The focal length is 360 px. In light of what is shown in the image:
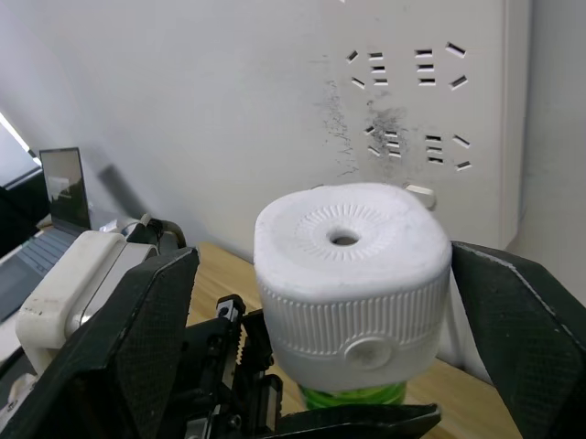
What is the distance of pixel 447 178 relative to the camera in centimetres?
23.7

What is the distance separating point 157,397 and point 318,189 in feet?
0.258

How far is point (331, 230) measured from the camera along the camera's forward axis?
10.6 centimetres

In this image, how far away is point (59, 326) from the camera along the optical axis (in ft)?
0.344

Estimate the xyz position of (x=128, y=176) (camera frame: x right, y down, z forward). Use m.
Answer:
(-0.389, -0.107, 0.831)

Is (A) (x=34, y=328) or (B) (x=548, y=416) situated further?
(A) (x=34, y=328)

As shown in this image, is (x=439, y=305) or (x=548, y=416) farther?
(x=439, y=305)

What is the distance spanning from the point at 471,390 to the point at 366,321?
336mm

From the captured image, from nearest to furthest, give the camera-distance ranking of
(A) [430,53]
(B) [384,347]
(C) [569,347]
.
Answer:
(C) [569,347] < (B) [384,347] < (A) [430,53]

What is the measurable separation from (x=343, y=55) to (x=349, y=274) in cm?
18.1

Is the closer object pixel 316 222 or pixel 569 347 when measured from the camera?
pixel 569 347

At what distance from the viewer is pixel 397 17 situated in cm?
18.8

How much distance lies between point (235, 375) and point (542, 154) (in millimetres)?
218

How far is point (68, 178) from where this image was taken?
2.619 feet

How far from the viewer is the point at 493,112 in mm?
193

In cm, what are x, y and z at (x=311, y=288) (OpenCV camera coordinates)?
(0.4, 1.6, 8.5)

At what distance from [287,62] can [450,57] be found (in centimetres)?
14.9

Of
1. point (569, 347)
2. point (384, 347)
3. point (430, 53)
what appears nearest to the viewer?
point (569, 347)

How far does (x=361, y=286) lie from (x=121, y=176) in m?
0.901

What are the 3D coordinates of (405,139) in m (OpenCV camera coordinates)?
(0.074, -0.055, 0.236)

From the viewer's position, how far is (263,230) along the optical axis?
110 millimetres

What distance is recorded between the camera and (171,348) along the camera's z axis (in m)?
0.082

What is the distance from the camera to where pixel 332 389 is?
0.103m
